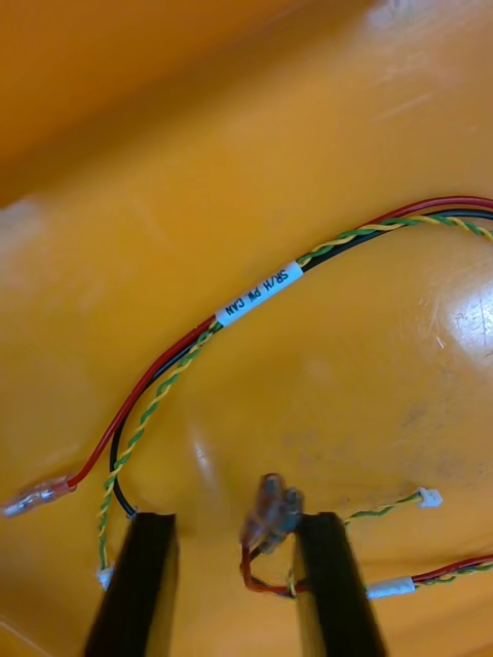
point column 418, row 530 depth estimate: 14.9 centimetres
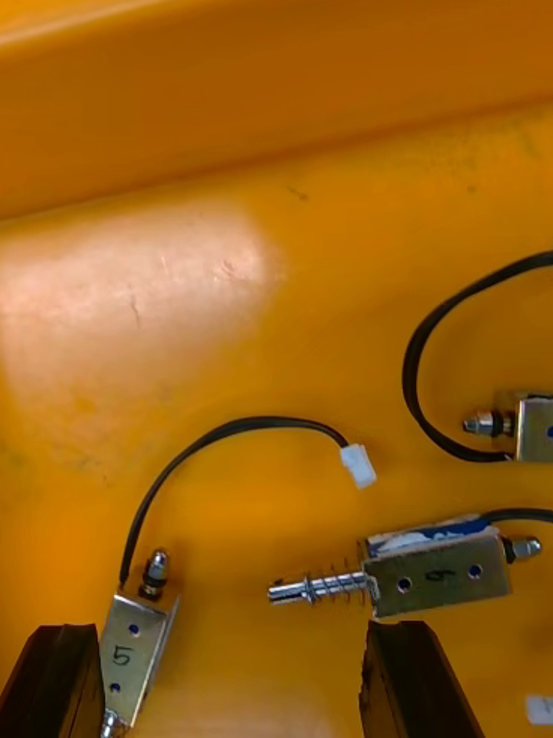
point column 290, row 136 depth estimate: 12.7 centimetres
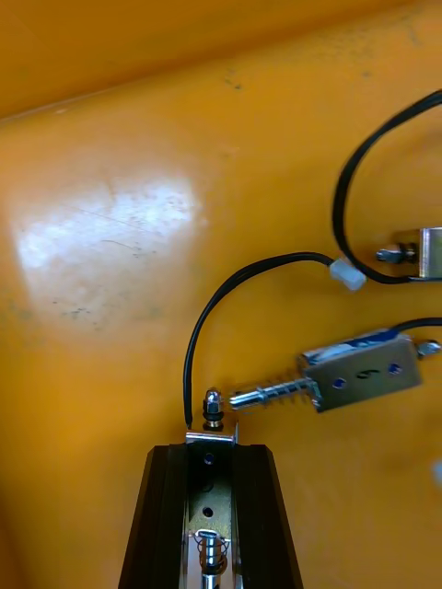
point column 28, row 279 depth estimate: 11.5 centimetres
